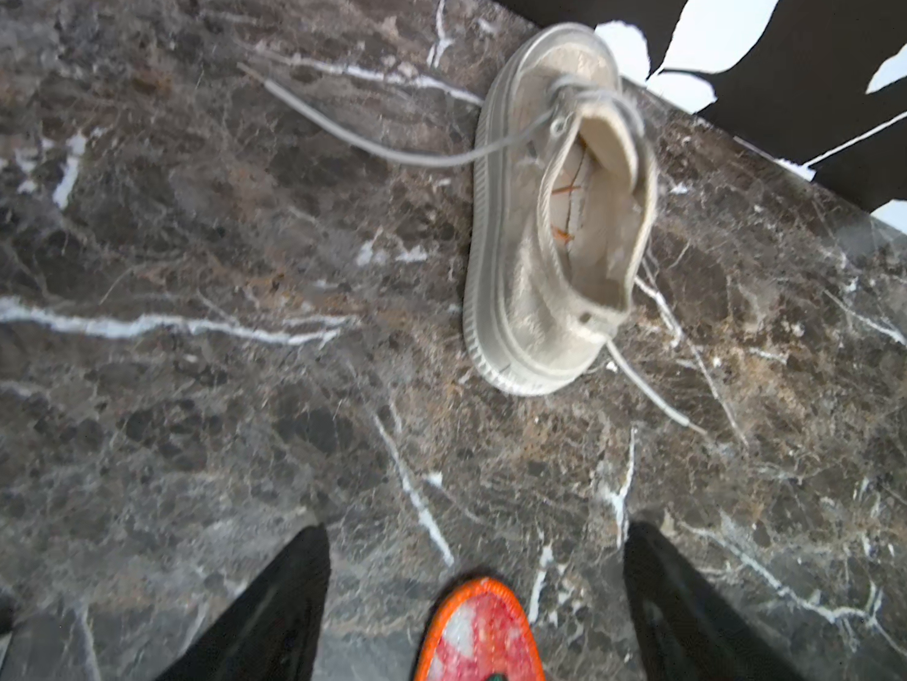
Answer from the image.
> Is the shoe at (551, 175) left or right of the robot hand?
right
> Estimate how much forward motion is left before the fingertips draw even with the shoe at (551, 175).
14.7 centimetres
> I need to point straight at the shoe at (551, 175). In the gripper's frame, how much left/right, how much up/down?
right 4.0 centimetres, then up 5.1 centimetres
